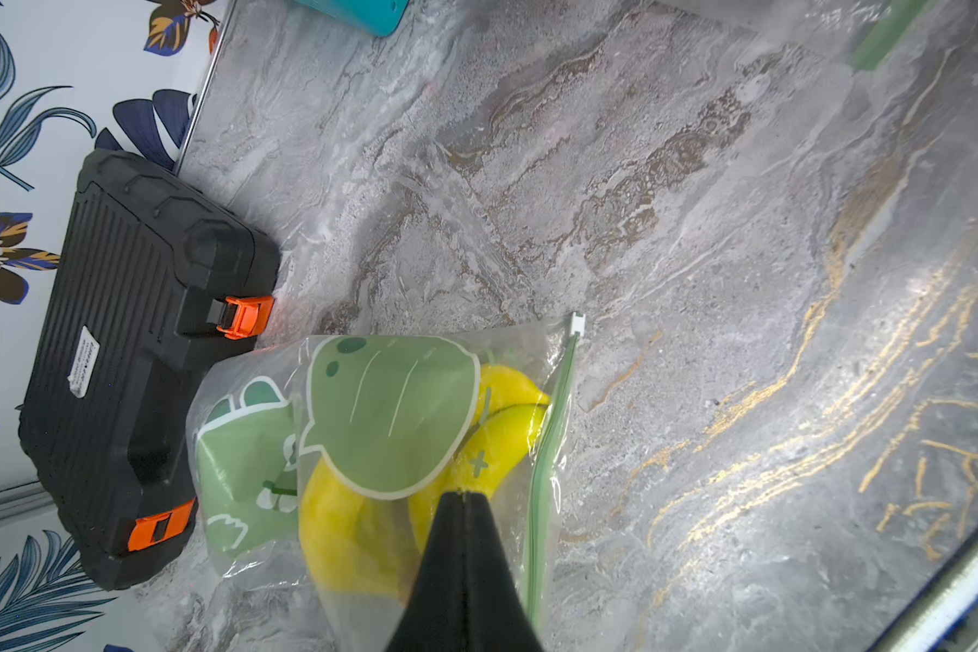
claw alignment to the teal basket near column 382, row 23:
left: 70 millimeters; up: 149 millimeters
end effector approach distance the teal basket:
309 millimeters
